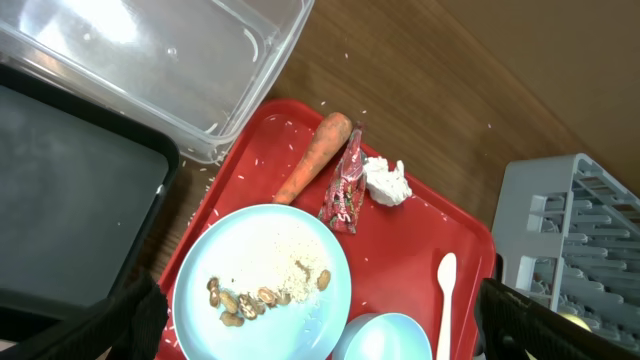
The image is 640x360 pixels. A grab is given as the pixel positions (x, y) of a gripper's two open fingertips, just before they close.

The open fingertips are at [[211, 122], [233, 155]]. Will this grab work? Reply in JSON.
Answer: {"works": true}

